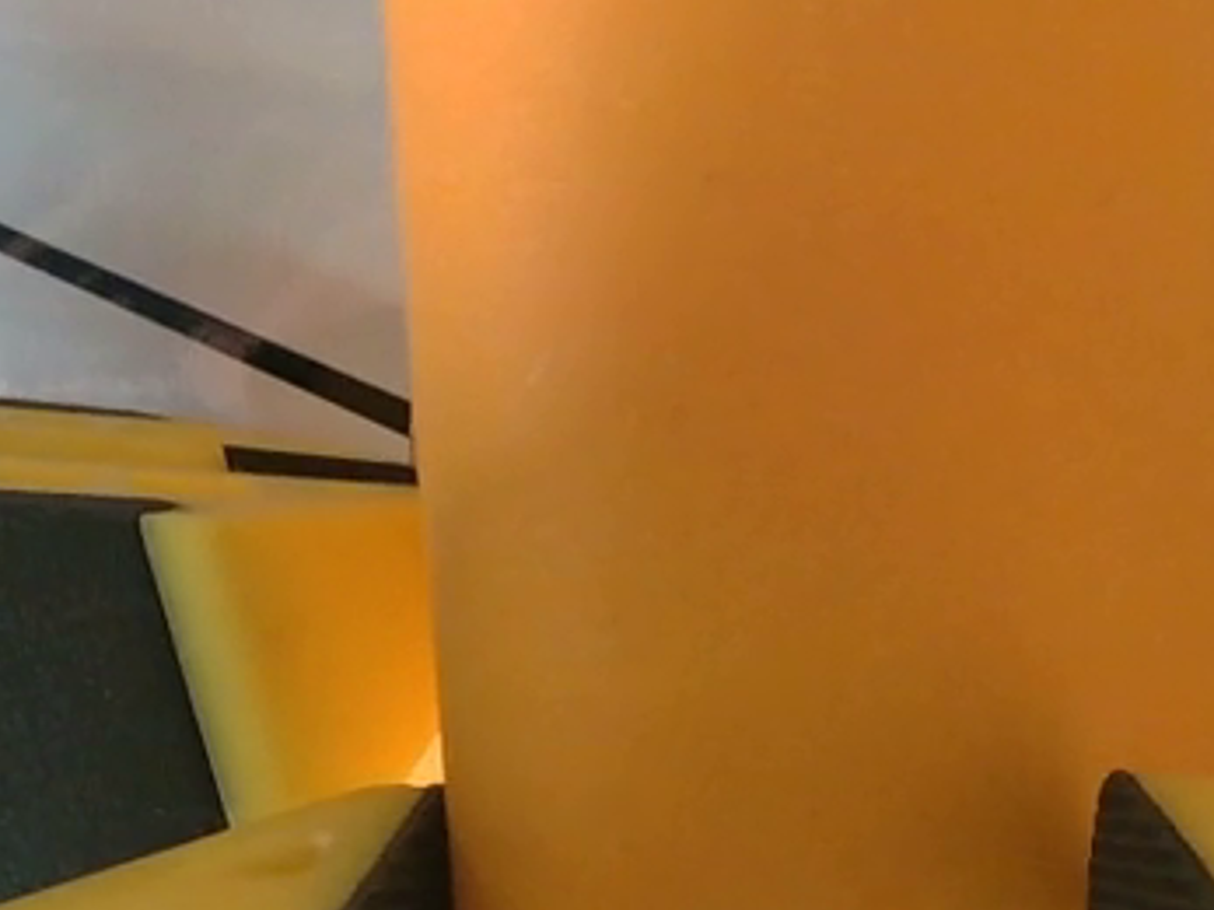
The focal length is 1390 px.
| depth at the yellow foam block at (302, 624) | 10.4 centimetres |
